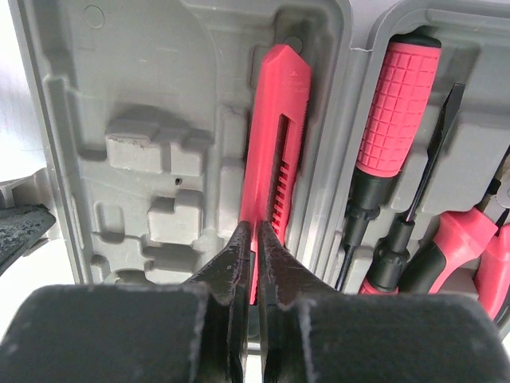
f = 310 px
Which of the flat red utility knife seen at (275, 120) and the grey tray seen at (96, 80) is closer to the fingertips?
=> the flat red utility knife
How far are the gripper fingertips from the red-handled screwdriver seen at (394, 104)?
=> roughly 3.2in
